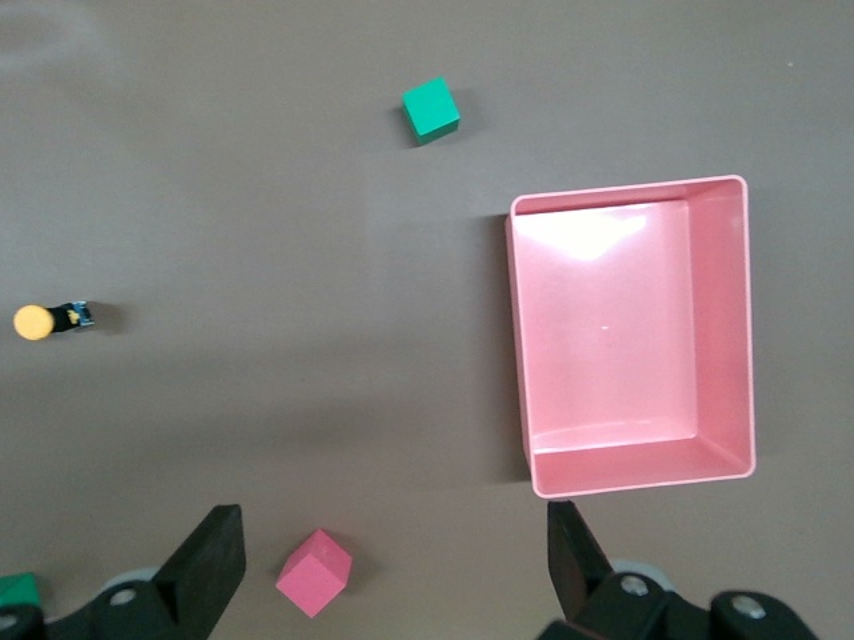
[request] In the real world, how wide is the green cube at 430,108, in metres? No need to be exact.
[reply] Around 0.06 metres across.
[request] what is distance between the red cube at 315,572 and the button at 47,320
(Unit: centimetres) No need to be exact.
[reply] They're about 39 centimetres apart.
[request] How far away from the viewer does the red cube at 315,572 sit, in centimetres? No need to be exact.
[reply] About 58 centimetres.
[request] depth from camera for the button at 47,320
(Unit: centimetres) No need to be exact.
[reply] I'd estimate 51 centimetres.
